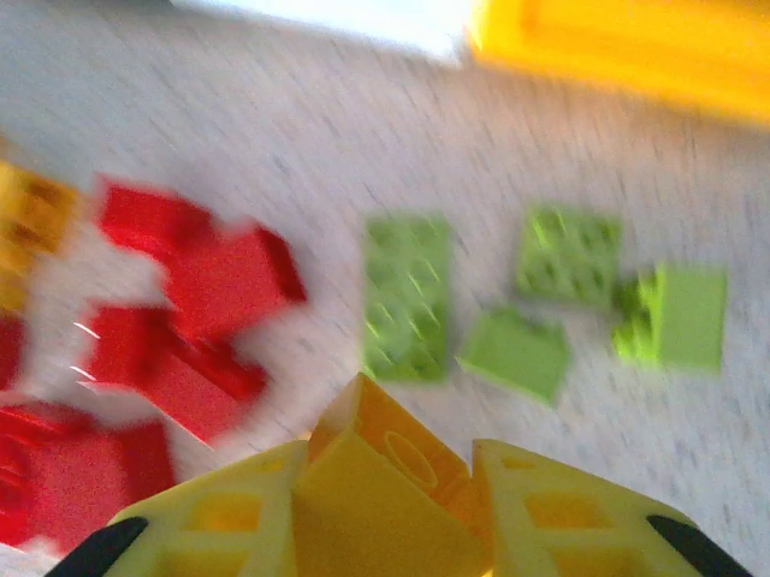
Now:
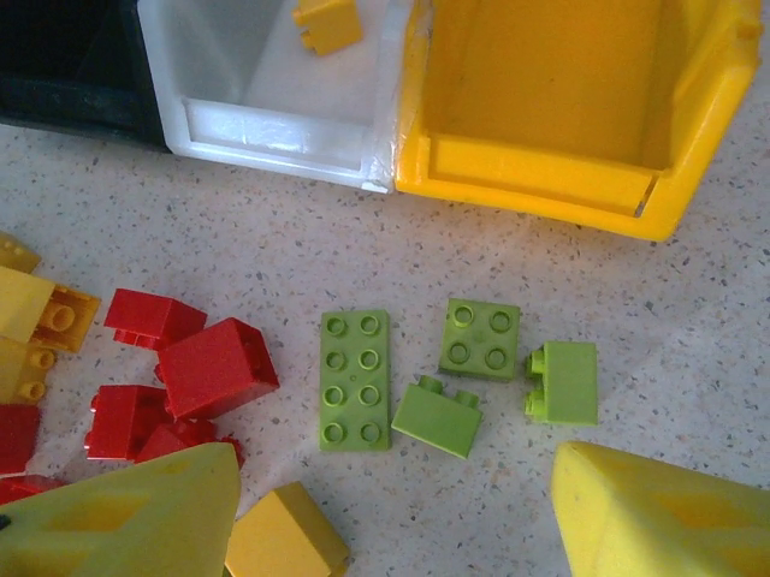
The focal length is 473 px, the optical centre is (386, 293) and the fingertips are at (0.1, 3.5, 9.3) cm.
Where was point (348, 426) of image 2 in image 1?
[395, 353]
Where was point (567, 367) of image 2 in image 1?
[686, 302]
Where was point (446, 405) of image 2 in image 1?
[526, 340]
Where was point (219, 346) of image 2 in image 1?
[241, 261]
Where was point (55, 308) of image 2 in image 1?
[30, 202]
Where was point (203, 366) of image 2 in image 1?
[223, 283]
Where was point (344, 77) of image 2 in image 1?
out of view
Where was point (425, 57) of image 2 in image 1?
out of view
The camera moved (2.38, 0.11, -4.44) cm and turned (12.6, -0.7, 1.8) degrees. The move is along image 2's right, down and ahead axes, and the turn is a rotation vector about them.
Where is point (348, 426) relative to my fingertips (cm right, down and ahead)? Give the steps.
Match in image 1: (395, 353)
Lens distortion: small
Without the rotation = (395, 353) rotated by (-12.6, 0.7, -1.8) degrees = (405, 463)
Disparity in x = 405 − 348 = 57 px
Pixels from centre = 405 − 386 = 19 px
Depth = (focal length × move right − pixels from centre × move ahead) / disparity = (473 × 2.38 − 19 × (-4.44)) / 57 = (1125.74 − (-84.36)) / 57 = 1210.1 / 57 = 21.2 cm
Right of the camera = (x − centre x) × depth / focal length = (348 − 386) × 21.2 / 473 = -1.7 cm
Down from the camera = (y − centre y) × depth / focal length = (426 − 293) × 21.2 / 473 = 6.0 cm
Offset = (right, down, depth) − fingertips = (-1.7, 6.0, 21.2) − (0.1, 3.5, 9.3) = (-1.8, 2.5, 11.9) cm
If I closed now, would that point be between the fingertips? no
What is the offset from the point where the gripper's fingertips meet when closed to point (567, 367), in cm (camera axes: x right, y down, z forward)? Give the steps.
Match in image 1: (686, 302)
Lens distortion: small
Without the rotation = (686, 302) rotated by (-12.6, 0.7, -1.8) degrees = (704, 399)
Disparity in x = 704 − 567 = 137 px
Pixels from centre = 704 − 386 = 318 px
Depth = (focal length × move right − pixels from centre × move ahead) / disparity = (473 × 2.38 − 318 × (-4.44)) / 137 = (1125.74 − (-1411.92)) / 137 = 2537.66 / 137 = 18.5 cm
Right of the camera = (x − centre x) × depth / focal length = (567 − 386) × 18.5 / 473 = 7.1 cm
Down from the camera = (y − centre y) × depth / focal length = (367 − 293) × 18.5 / 473 = 2.9 cm
Offset = (right, down, depth) − fingertips = (7.1, 2.9, 18.5) − (0.1, 3.5, 9.3) = (7.0, -0.6, 9.2) cm
If I closed now, would that point be between the fingertips? no
